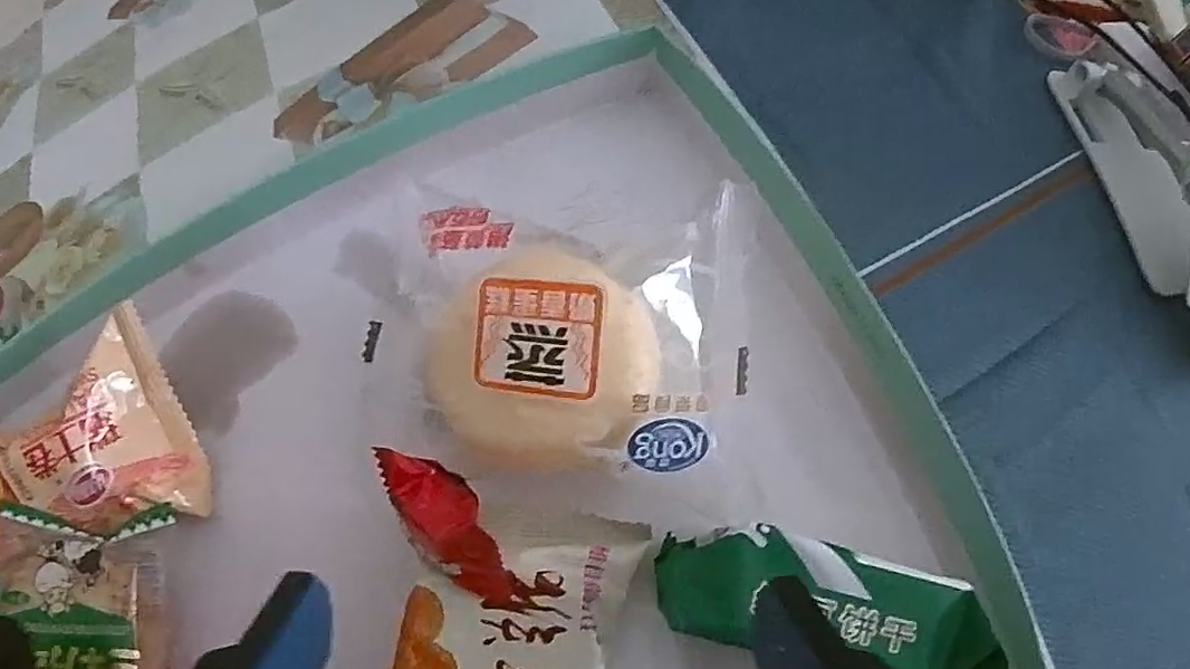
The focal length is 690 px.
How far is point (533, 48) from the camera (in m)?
0.234
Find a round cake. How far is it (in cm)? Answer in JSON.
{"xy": [541, 357], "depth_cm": 15.0}
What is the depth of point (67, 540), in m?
0.149
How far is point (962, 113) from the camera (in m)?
0.215
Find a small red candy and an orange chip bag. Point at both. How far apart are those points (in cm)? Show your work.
Small red candy: pixel (444, 515), depth ~ 15.1 cm
Orange chip bag: pixel (99, 457), depth ~ 16.6 cm
Difference across the image ~ 10.4 cm
Depth difference = 16.6 - 15.1 = 1.5 cm
Distance = sqrt(difference across the image**2 + depth difference**2) = sqrt(10.4**2 + 1.5**2) = 10.5 cm
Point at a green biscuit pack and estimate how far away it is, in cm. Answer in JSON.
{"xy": [73, 614], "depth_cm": 14.0}
